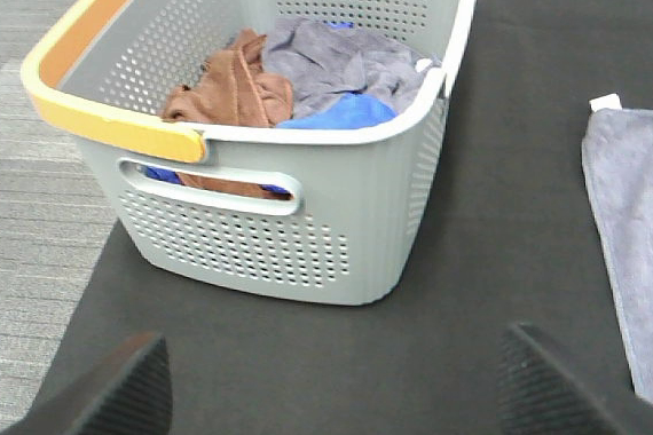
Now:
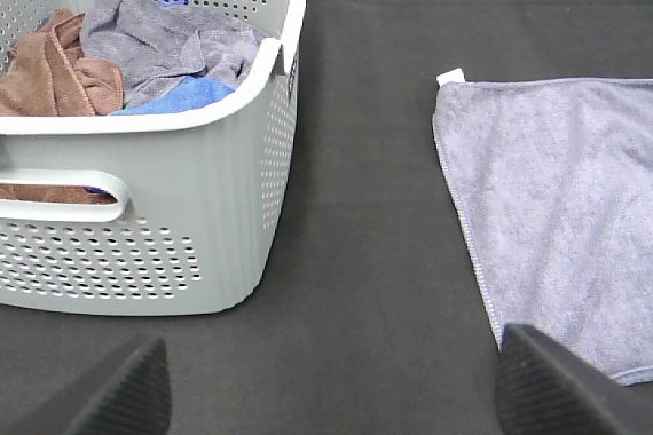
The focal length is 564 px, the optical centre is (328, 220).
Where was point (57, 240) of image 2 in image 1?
[238, 227]
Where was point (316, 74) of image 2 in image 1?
[465, 94]
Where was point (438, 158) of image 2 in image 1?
[584, 183]
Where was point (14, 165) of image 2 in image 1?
[219, 163]
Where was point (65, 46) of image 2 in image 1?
[249, 62]
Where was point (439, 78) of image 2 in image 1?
[592, 102]
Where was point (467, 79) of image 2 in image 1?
[624, 106]
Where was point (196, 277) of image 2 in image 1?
[344, 271]
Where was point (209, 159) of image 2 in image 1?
[372, 170]
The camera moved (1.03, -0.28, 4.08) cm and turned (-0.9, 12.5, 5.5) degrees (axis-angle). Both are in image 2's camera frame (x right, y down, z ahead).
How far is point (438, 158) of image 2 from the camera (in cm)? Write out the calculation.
Same point in image 1: (584, 183)
Lens distortion: small
Without the rotation = (584, 183) rotated by (0.9, -12.5, -5.5) degrees = (443, 160)
Shift in x = 443 - 438 = 5 px, too small to triangulate
Estimated depth ≈ 51.5 cm
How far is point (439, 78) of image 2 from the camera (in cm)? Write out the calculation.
Same point in image 1: (592, 102)
Lens distortion: small
Without the rotation = (592, 102) rotated by (0.9, -12.5, -5.5) degrees = (443, 84)
Shift in y = 84 - 78 = 6 px, too small to triangulate
Estimated depth ≈ 57.5 cm
